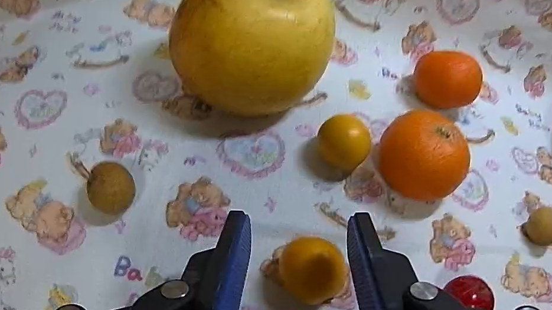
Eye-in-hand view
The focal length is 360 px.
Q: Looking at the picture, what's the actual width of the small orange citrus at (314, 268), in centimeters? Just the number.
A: 2.7
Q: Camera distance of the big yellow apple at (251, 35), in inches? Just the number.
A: 6.2
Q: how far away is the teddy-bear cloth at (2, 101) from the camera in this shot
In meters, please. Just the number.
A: 0.173
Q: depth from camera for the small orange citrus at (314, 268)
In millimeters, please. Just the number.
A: 133
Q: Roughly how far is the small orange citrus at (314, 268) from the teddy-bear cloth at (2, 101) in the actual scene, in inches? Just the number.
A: 8.2
